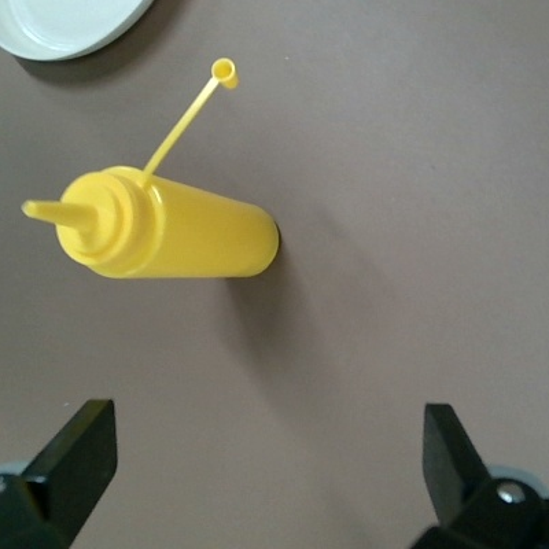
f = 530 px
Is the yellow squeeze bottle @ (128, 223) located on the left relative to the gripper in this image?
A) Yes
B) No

A

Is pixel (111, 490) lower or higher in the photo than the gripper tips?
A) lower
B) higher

A

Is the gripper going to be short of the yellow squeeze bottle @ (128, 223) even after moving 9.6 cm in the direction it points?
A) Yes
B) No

B

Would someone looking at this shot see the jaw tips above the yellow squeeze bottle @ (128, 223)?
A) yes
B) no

B

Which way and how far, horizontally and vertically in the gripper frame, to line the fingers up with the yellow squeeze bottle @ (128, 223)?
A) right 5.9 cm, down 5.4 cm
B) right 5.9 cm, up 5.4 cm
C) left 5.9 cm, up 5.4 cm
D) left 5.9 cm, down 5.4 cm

C

